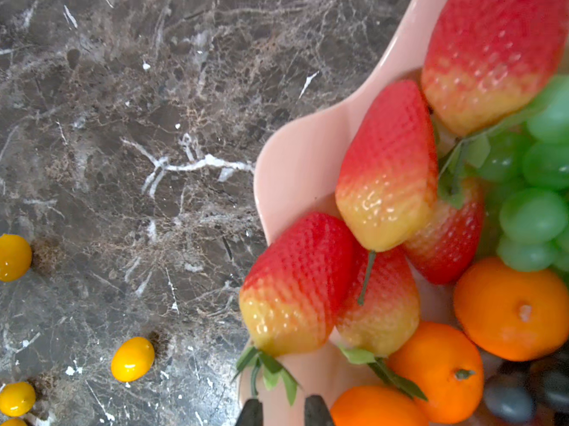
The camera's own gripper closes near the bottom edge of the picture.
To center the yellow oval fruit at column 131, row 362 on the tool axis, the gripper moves 4.2 in to the left and 2.9 in down.
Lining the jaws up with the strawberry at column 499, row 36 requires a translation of 2.4 in to the right and 4.0 in up.
